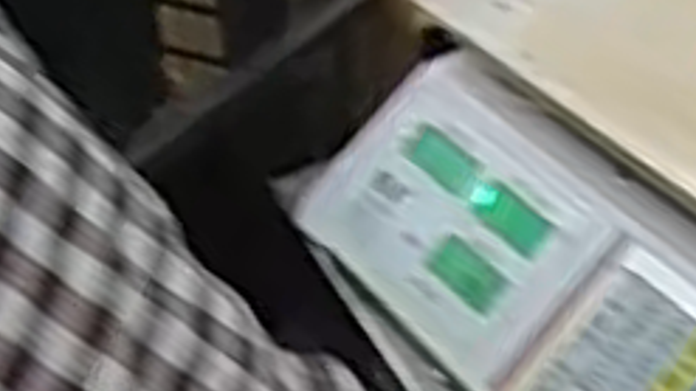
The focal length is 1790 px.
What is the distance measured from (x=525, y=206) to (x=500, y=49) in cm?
9.0

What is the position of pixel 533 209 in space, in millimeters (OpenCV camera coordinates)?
(87, 7, 836)

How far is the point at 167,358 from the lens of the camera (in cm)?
39.7

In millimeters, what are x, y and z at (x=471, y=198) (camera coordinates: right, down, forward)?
(60, 1, 867)

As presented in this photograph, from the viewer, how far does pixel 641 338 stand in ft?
2.438

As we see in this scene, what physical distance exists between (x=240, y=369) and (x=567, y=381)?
1.227 feet

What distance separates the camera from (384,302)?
0.898m

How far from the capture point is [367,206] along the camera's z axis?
91.4 cm

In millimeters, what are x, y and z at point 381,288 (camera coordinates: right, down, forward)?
(17, 46, 899)

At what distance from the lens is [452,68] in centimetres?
91.5

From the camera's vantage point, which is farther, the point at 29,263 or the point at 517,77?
the point at 517,77

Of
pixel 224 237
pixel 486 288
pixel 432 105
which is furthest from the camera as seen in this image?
pixel 224 237

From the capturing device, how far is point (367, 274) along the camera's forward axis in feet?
2.977

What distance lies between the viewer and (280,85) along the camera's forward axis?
102.8cm

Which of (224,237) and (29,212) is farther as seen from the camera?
(224,237)

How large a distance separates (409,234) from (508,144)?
69 millimetres

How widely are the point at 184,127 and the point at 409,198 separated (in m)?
0.142

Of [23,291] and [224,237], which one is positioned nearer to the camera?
[23,291]

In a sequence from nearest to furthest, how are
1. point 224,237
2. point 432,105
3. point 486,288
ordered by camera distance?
point 486,288 < point 432,105 < point 224,237

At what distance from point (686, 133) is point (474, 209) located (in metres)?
0.117

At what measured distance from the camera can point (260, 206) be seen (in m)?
1.066

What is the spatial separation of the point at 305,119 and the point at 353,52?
0.057 meters

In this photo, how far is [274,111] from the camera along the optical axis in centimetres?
104.2
